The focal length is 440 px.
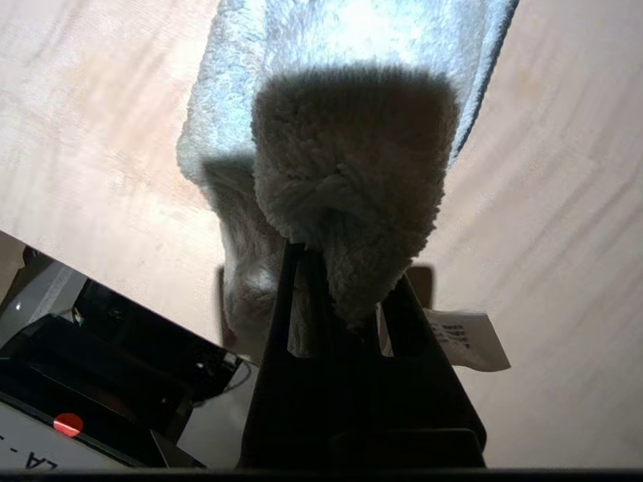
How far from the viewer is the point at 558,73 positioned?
240mm

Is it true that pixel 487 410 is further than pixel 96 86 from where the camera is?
Yes

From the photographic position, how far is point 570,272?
0.266 metres

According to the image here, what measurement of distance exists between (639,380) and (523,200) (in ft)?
0.475

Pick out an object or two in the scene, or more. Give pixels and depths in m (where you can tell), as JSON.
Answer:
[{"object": "fluffy pale cloth", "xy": [342, 147]}, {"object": "light wooden tabletop", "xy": [579, 200], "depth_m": 0.256}]

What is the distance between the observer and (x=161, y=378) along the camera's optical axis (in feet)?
1.408

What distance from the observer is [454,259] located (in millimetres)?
261

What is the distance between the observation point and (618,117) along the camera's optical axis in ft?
0.810

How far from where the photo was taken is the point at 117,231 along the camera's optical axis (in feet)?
0.820

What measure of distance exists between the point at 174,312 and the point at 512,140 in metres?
0.219

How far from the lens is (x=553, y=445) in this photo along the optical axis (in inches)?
11.47

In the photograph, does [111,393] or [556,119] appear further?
[111,393]

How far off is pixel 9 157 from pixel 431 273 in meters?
0.254

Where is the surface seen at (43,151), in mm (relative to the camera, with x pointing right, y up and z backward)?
(-158, 51, -239)

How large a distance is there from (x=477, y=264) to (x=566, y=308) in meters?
0.064

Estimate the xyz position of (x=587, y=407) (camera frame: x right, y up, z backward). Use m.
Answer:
(0.172, -0.108, -0.286)

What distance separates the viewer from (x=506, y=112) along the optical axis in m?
0.244
